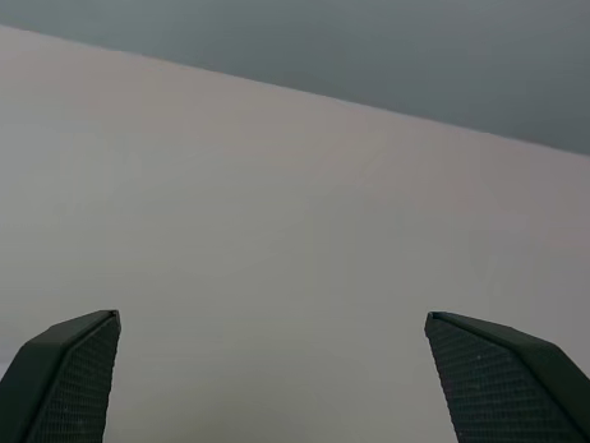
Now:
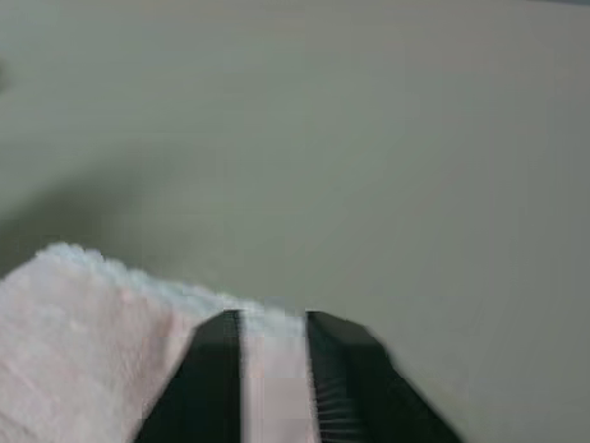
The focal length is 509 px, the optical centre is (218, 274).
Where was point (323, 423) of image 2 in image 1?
on the gripper
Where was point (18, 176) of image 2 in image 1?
out of view
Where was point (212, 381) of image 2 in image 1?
on the gripper
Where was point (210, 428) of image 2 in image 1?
on the gripper
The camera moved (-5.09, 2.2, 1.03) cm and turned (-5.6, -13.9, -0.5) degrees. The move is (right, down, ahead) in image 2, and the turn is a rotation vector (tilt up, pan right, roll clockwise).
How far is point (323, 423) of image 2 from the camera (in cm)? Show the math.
Same point in image 1: it moves with the camera, so can't triangulate
Estimated depth ≈ 7.6 cm
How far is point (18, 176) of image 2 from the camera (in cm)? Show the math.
Same point in image 1: out of view, so can't triangulate
Estimated depth ≈ 31.0 cm
